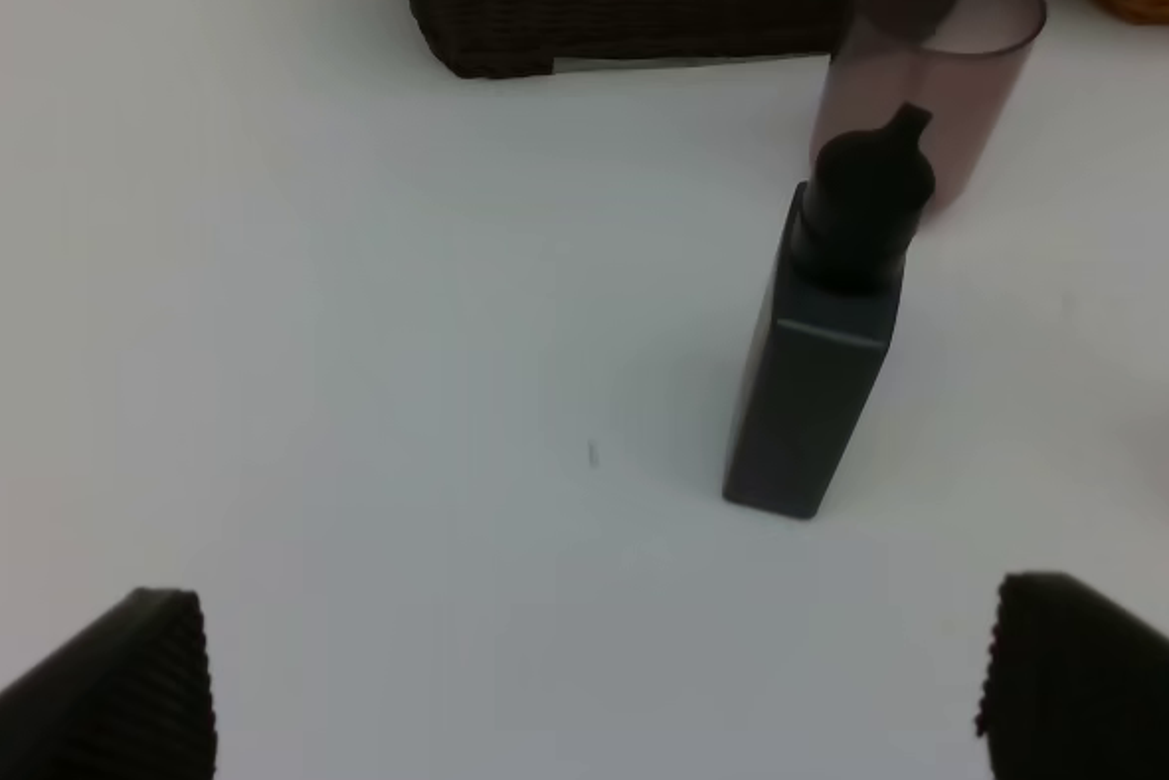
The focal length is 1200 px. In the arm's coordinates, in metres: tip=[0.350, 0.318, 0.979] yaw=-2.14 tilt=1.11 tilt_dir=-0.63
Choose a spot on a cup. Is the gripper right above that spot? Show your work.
Cup: pixel (922, 64)
Going straight down, the gripper lands: below the picture
Error right in the picture ≈ 0.140 m
Error up in the picture ≈ 0.286 m
Picture right, in the arm's axes = (cos(yaw), sin(yaw)) = (cos(-2.14), sin(-2.14)) = (-0.539, -0.842)
Picture up, in the arm's axes = (-sin(yaw), cos(yaw)) = (0.842, -0.539)
Move = error right × picture right + error up × picture up = 0.140 × (-0.539, -0.842) + 0.286 × (0.842, -0.539) = (0.165, -0.272) m
New position = tip + move = (0.350, 0.318) + (0.165, -0.272) = (0.515, 0.046) m
Length of the move = √(0.165² + (-0.272)²) = 0.318 m
Lined up (within 0.02 m)? 0.318 ≥ 0.02, so no
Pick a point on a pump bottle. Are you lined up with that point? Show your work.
Pump bottle: pixel (823, 359)
Going straight down, the gripper lands: below the picture
Error right in the picture ≈ 0.086 m
Error up in the picture ≈ 0.151 m
Picture right, in the arm's axes = (cos(yaw), sin(yaw)) = (cos(-2.14), sin(-2.14)) = (-0.539, -0.842)
Picture up, in the arm's axes = (-sin(yaw), cos(yaw)) = (0.842, -0.539)
Move = error right × picture right + error up × picture up = 0.086 × (-0.539, -0.842) + 0.151 × (0.842, -0.539) = (0.081, -0.154) m
New position = tip + move = (0.350, 0.318) + (0.081, -0.154) = (0.431, 0.164) m
Length of the move = √(0.081² + (-0.154)²) = 0.174 m
Lined up (within 0.02 m)? 0.174 ≥ 0.02, so no
